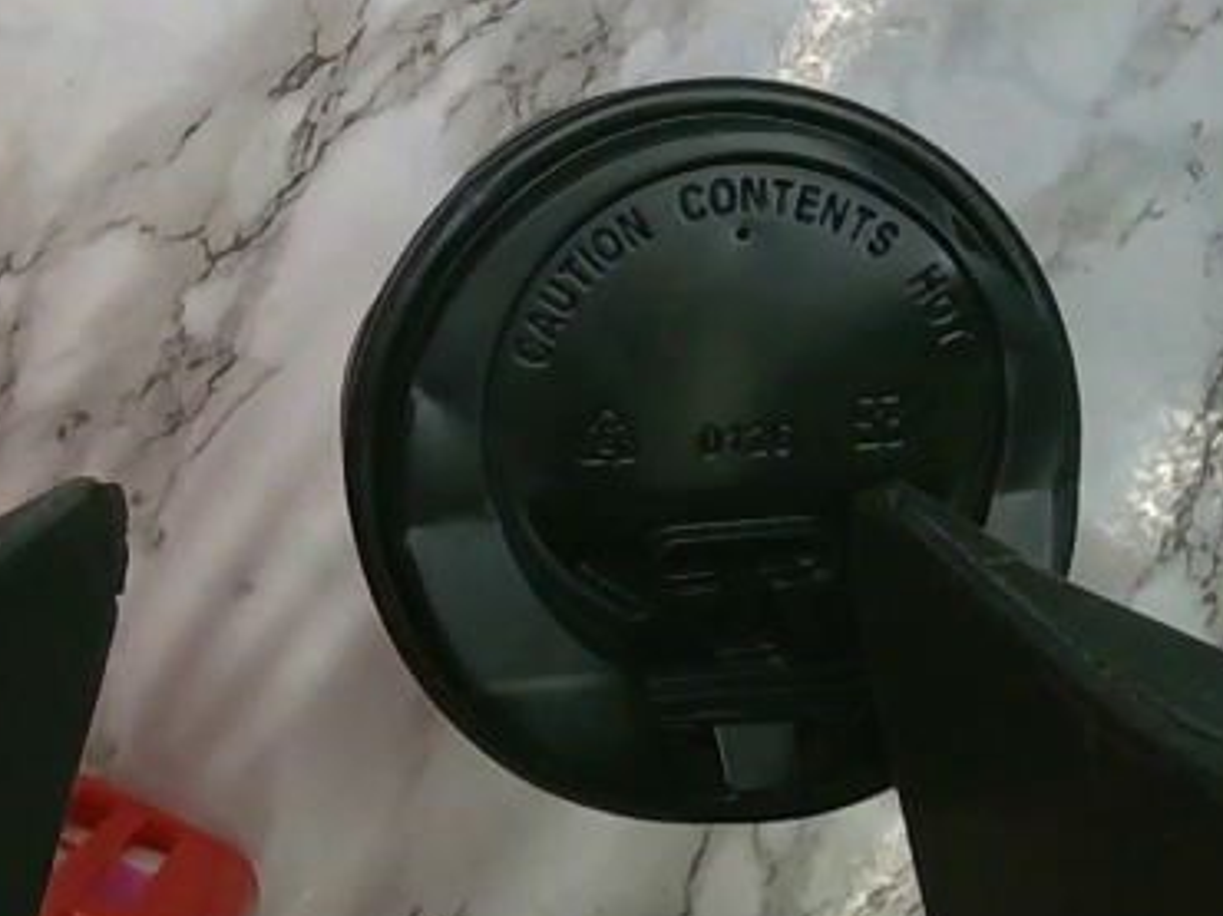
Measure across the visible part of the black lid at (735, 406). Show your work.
True size ≈ 8.6 cm
Edge pixels: (471, 735), (940, 153)
Size in pixels = √((940 − 471)² + (735 − 153)²) = 747 px
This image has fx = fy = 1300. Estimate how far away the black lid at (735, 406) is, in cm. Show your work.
Distance from the camera = focal length × true size / size in pixels = 1300 × 8.6 / 747 = 15.0 cm
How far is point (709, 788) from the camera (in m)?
0.15
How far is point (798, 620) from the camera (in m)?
0.15
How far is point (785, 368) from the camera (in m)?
0.15
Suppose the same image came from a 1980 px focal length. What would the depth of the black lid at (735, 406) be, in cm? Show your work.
Distance from the camera = focal length × true size / size in pixels = 1980 × 8.6 / 747 = 22.8 cm
